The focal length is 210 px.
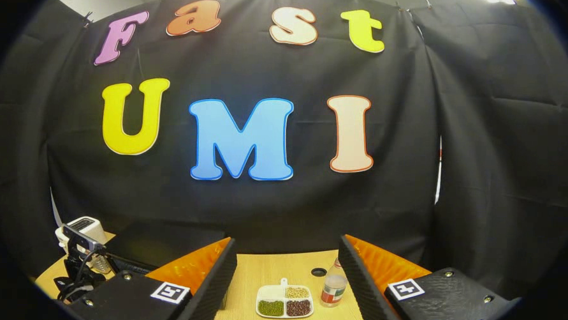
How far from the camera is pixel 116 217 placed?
58.4cm

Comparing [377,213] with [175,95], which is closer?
[175,95]

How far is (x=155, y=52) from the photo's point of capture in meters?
0.544

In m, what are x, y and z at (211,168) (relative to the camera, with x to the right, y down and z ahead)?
(-0.235, 0.034, 0.638)

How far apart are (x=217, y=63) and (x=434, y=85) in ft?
2.935

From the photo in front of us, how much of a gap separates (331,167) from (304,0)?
0.804 meters

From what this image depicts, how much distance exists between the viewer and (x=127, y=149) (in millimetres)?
573

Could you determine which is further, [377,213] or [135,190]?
[377,213]

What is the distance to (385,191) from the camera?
722 millimetres

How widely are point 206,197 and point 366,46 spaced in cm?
89.7

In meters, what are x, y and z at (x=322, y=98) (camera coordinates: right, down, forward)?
(0.134, -0.238, 0.664)

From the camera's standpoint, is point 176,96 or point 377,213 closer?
point 176,96

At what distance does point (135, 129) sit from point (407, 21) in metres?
1.308

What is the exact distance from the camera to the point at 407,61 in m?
0.666

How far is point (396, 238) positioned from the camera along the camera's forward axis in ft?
2.441

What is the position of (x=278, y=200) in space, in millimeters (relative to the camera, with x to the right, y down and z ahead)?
(-17, 157, 681)

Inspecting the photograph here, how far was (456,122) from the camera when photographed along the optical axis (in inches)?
22.01

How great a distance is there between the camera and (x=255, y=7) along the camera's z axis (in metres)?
0.586

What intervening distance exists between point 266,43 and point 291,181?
559 mm

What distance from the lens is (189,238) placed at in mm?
504

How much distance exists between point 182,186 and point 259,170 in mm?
277
